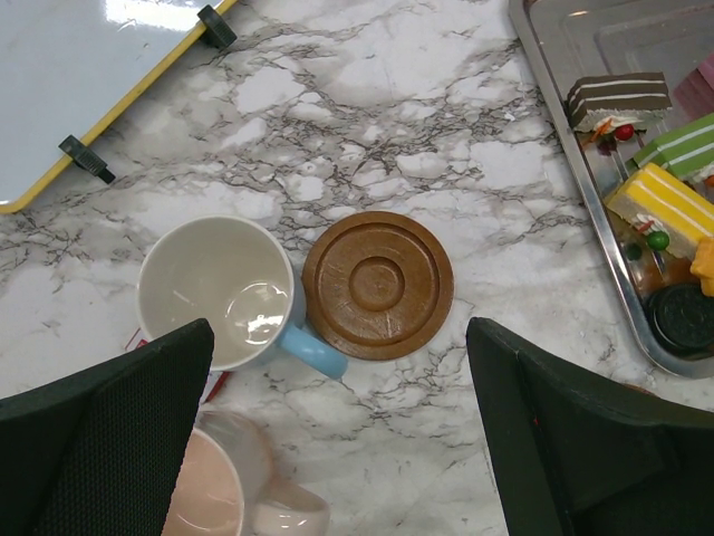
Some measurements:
Measured point to point, the surface at (639, 452) and the surface at (479, 433) are 0.259 m apart.
The estimated distance from the surface at (418, 351) to the surface at (566, 505) is 0.233 m.
Given the surface at (479, 433) and the surface at (125, 173), the farther one from the lens is the surface at (125, 173).
The direct distance between the surface at (125, 173) and the surface at (411, 344) works out to 0.265 m.
Between the surface at (566, 505) and the surface at (379, 477), the one lying at greater depth is the surface at (379, 477).
